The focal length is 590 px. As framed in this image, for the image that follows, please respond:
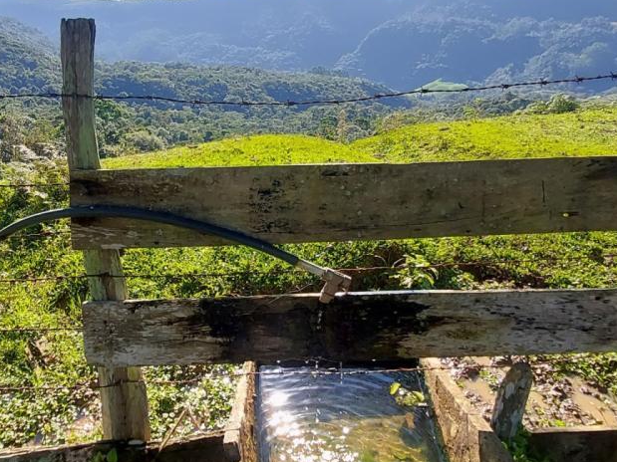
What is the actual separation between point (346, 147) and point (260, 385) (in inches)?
599

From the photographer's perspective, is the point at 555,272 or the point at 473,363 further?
the point at 555,272

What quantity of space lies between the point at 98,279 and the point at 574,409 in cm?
437

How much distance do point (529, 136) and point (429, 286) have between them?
38.8ft

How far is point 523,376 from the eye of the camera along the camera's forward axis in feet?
10.5

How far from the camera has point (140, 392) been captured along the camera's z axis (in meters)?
2.69

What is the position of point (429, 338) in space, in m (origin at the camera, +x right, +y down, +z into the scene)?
(0.49, 0.45, 2.48)

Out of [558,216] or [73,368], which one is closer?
[558,216]

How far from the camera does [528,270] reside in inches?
294

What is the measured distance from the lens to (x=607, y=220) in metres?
2.51

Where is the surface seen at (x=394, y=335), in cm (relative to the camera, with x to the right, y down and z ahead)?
(35, 43, 245)

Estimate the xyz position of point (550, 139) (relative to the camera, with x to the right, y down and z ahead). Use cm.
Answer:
(644, -244, 1625)

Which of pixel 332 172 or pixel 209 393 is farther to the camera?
pixel 209 393

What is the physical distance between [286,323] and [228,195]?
1.88ft

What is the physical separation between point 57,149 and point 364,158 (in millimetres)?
23433

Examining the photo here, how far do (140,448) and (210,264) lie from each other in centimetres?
567

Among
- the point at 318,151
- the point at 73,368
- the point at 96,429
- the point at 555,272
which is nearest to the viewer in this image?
the point at 96,429

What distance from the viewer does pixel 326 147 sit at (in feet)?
62.4

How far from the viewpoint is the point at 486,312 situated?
2491 mm

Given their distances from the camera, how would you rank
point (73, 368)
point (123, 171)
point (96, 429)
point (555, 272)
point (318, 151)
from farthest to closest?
1. point (318, 151)
2. point (555, 272)
3. point (73, 368)
4. point (96, 429)
5. point (123, 171)

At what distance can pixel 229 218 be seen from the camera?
2.36 metres

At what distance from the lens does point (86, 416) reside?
498 centimetres

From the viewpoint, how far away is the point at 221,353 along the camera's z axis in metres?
2.42
